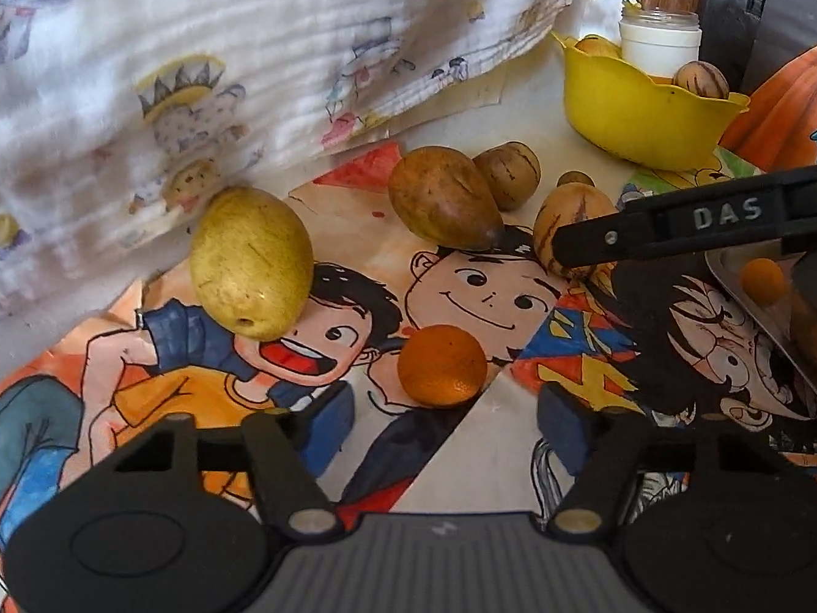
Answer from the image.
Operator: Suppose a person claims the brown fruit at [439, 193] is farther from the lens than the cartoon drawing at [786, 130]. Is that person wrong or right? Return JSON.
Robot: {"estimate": "wrong"}
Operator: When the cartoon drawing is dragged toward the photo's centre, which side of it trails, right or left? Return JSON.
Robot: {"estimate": "right"}
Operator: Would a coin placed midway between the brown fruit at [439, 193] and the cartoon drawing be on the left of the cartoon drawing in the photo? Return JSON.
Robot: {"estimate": "yes"}
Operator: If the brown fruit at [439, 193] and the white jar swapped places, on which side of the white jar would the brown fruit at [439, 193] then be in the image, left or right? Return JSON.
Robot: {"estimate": "right"}
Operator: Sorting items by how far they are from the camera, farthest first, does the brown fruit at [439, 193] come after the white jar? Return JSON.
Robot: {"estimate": "yes"}
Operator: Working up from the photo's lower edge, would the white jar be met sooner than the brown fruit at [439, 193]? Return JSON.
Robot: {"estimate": "no"}
